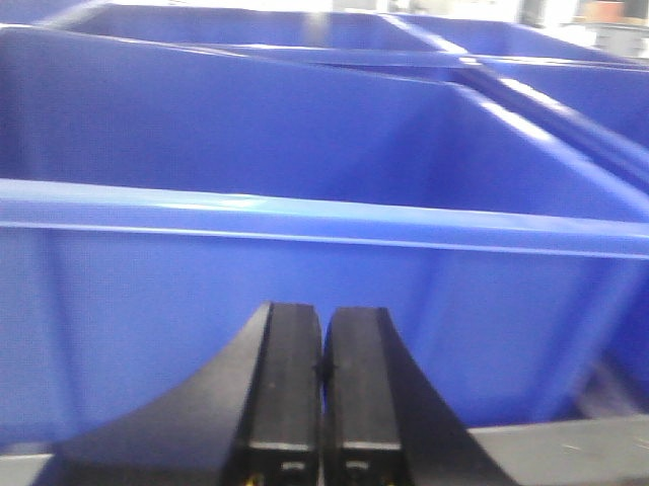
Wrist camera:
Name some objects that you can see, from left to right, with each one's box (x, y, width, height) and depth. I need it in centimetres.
1. blue plastic bin: [0, 27, 649, 416]; 22.6 cm
2. blue plastic bin: [54, 3, 380, 48]; 80.3 cm
3. blue plastic bin: [400, 15, 232, 49]; 105.1 cm

